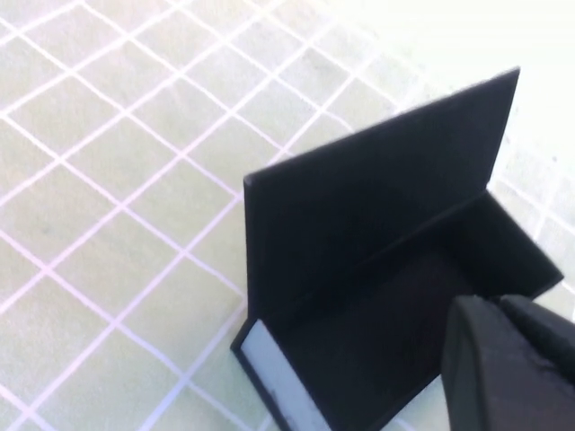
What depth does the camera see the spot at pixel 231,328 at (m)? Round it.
0.25 metres.
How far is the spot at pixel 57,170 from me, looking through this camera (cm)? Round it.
27 centimetres.
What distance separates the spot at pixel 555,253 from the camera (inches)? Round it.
13 inches.
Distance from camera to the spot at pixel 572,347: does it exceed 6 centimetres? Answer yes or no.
Yes.
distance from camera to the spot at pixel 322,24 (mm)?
384 millimetres.
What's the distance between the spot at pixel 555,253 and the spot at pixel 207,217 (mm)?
214 millimetres.
